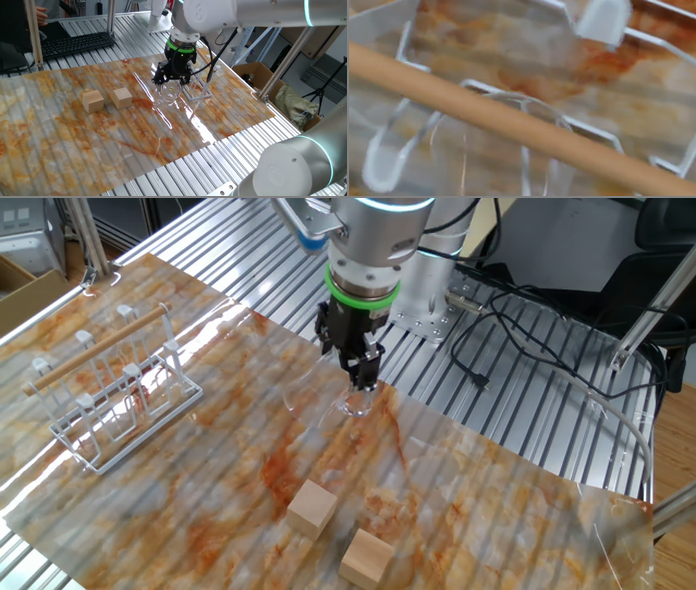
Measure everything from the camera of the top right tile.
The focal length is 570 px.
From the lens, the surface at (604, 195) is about 45.9 centimetres away.
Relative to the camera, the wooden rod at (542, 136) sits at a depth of 24.8 centimetres.
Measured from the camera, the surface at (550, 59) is 43.2 centimetres away.
